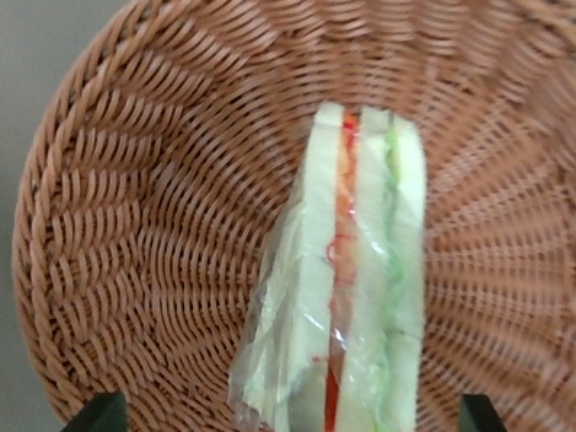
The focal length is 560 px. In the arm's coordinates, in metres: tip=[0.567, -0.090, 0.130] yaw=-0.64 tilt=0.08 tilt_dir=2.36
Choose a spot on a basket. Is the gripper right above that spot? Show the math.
Basket: pixel (553, 229)
Where the gripper would land: (303, 382)
Offset right in the picture ≈ 0.107 m
Offset up in the picture ≈ 0.029 m
Picture right, in the arm's axes = (cos(yaw), sin(yaw)) = (cos(-0.64), sin(-0.64)) = (0.802, -0.597)
Picture up, in the arm's axes = (-sin(yaw), cos(yaw)) = (0.597, 0.802)
Move = offset right * picture right + offset up * picture up = 0.107 * (0.802, -0.597) + 0.029 * (0.597, 0.802) = (0.103, -0.041) m
New position = tip + move = (0.567, -0.090) + (0.103, -0.041) = (0.670, -0.131) m
Distance to move = sqrt(0.103^2 + (-0.041)^2) = 0.111 m
Lined up (within 0.02 m)? 0.111 >= 0.02, so no
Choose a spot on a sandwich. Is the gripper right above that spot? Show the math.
Sandwich: pixel (343, 302)
Where the gripper would land: (303, 382)
Offset right in the picture ≈ 0.012 m
Offset up in the picture ≈ 0.021 m
Picture right, in the arm's axes = (cos(yaw), sin(yaw)) = (cos(-0.64), sin(-0.64)) = (0.802, -0.597)
Picture up, in the arm's axes = (-sin(yaw), cos(yaw)) = (0.597, 0.802)
Move = offset right * picture right + offset up * picture up = 0.012 * (0.802, -0.597) + 0.021 * (0.597, 0.802) = (0.022, 0.010) m
New position = tip + move = (0.567, -0.090) + (0.022, 0.010) = (0.589, -0.080) m
Distance to move = sqrt(0.022^2 + 0.010^2) = 0.024 m
Lined up (within 0.02 m)? 0.024 >= 0.02, so no
